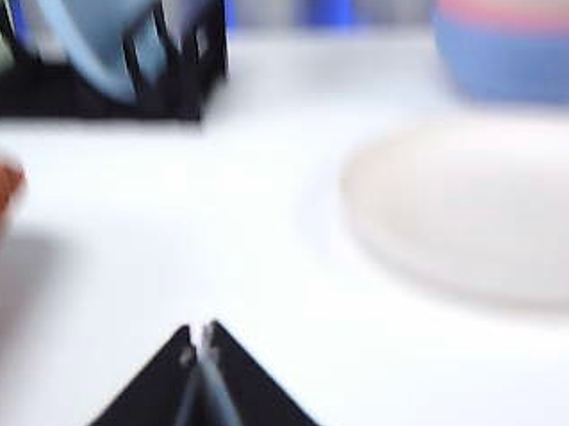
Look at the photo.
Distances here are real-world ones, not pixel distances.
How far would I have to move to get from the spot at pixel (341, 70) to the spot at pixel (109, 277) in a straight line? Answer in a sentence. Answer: The 3D distance between the spot at pixel (341, 70) and the spot at pixel (109, 277) comes to 34.8 cm.
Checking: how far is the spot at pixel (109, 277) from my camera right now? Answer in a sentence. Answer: The camera is separated from the spot at pixel (109, 277) by 44.0 cm.
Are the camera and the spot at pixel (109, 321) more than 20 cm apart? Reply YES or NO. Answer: YES.
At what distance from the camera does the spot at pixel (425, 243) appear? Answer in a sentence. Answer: Seen from the camera, the spot at pixel (425, 243) lies at a depth of 45.2 cm.
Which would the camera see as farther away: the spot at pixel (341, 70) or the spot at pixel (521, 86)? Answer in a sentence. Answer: Depth comparison of the spot at pixel (341, 70) and the spot at pixel (521, 86): the farther is the spot at pixel (341, 70).
